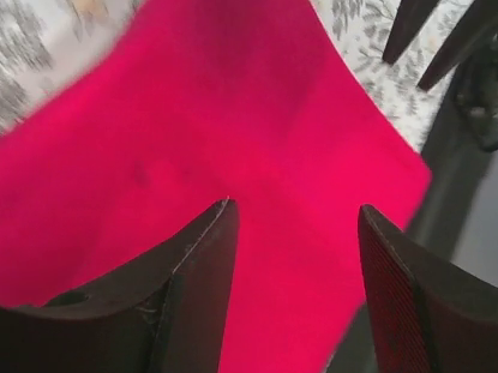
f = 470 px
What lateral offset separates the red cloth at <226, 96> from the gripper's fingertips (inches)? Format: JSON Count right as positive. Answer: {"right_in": -1.3}
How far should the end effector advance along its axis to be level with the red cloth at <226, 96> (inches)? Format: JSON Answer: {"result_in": 3.4}
